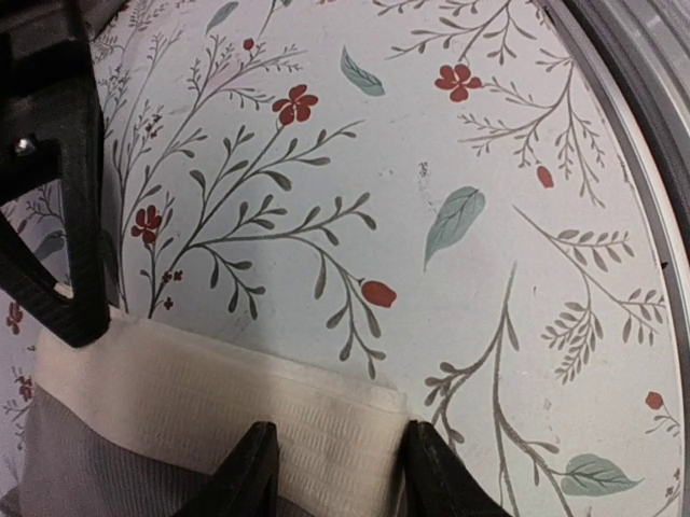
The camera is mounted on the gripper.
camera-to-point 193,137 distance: 136 mm
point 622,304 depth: 97 mm
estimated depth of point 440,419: 98 mm
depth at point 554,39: 126 mm
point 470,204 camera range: 113 mm
